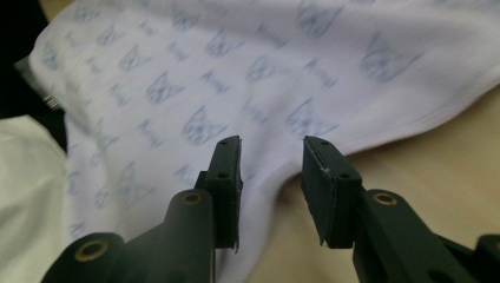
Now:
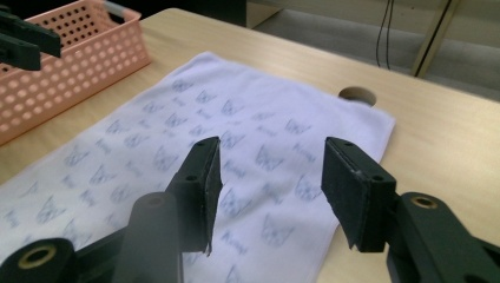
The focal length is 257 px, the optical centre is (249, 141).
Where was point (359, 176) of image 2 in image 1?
on the gripper
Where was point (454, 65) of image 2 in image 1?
out of view
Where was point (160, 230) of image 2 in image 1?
on the gripper
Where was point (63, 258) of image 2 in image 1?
on the gripper
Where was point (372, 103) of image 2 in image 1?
out of view
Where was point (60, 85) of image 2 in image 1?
out of view
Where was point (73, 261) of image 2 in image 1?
on the gripper
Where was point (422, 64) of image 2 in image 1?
out of view
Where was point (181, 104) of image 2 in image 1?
out of view
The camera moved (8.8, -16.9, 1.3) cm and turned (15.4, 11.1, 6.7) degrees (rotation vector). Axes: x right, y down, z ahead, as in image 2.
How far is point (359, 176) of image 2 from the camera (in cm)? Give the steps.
In image 1: it moves with the camera, so can't triangulate
Depth by eye ≈ 7.3 cm
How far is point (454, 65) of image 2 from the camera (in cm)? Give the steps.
In image 1: out of view, so can't triangulate
Depth by eye ≈ 138.0 cm
